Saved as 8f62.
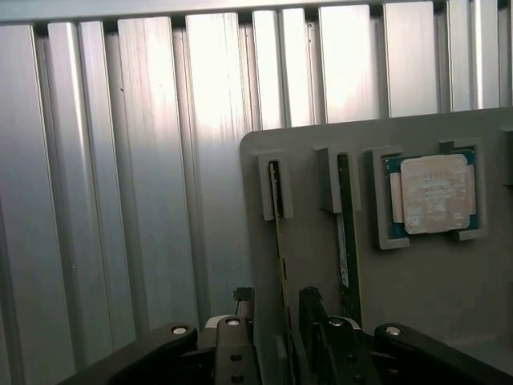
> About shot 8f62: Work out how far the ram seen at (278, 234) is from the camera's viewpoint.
0.168 m
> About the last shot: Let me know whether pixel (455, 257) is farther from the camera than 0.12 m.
yep
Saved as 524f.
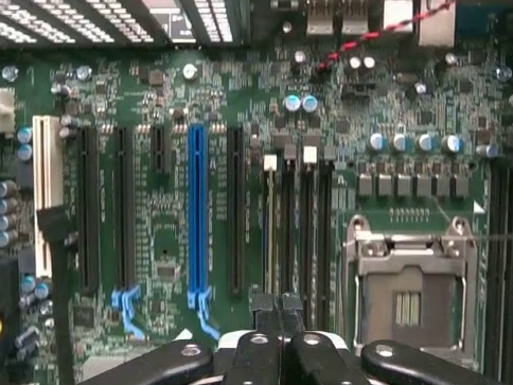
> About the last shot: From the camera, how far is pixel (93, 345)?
0.241 m
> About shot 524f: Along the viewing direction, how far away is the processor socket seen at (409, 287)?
0.232 m
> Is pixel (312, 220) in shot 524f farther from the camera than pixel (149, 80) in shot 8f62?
yep
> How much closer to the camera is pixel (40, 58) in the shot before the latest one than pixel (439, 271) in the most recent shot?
0.043 m
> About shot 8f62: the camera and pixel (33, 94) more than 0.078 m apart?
yep
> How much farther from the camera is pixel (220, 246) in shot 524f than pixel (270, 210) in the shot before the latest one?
0.067 m
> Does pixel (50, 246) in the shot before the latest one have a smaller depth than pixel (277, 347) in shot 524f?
nope
